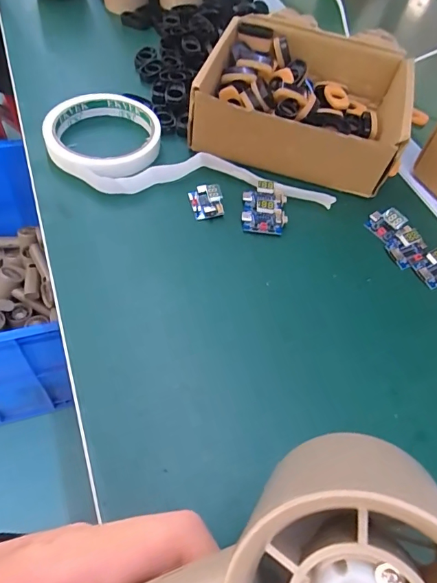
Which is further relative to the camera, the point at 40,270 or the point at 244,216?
the point at 40,270

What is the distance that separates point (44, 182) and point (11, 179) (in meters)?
0.692

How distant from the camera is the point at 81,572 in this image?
119 mm

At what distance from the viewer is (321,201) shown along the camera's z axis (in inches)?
13.28

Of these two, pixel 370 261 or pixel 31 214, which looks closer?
pixel 370 261

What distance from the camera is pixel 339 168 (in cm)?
33.6

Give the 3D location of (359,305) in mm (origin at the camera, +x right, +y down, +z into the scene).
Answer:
(96, 10, 290)

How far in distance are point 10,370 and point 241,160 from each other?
0.620 metres

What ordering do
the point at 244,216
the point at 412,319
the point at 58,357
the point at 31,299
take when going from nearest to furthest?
the point at 412,319 < the point at 244,216 < the point at 58,357 < the point at 31,299

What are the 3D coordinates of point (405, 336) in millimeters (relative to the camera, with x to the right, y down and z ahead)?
(123, 30, 280)

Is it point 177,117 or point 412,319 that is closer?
point 412,319

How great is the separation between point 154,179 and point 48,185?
0.263ft

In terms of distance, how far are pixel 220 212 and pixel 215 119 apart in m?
0.073

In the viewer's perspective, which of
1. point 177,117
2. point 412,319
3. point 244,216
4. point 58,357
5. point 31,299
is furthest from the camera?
point 31,299

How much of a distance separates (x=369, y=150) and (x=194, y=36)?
0.820 feet

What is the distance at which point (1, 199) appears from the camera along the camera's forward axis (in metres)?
0.948

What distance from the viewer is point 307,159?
13.14 inches

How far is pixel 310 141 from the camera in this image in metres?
0.320

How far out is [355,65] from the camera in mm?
403

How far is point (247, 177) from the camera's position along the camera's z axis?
346 millimetres

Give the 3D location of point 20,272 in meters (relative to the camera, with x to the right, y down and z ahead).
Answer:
(-0.455, -0.043, 0.975)

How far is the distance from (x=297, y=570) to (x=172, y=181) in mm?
294

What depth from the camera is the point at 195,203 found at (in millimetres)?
322
